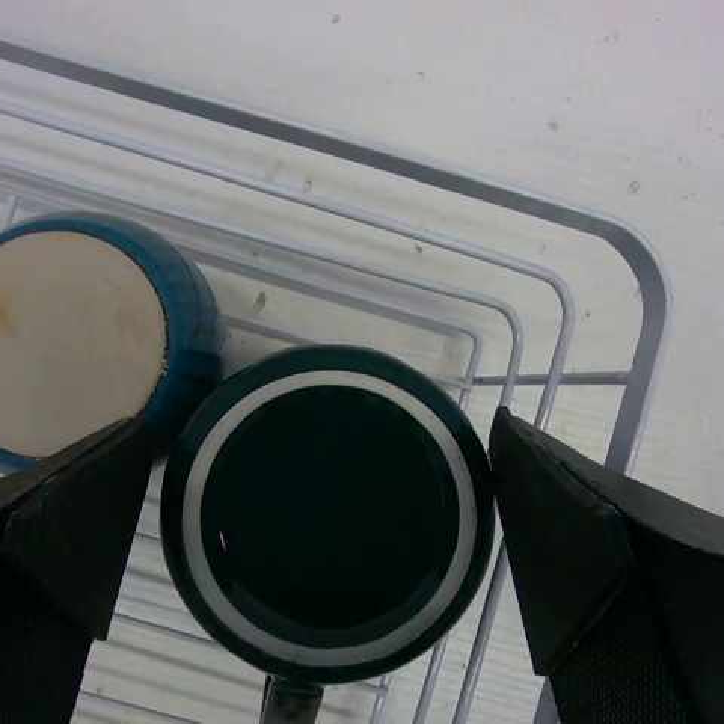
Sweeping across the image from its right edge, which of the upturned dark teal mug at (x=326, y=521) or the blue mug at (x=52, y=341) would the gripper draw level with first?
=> the upturned dark teal mug
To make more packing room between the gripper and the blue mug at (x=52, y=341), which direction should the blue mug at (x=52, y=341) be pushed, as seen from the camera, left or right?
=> left
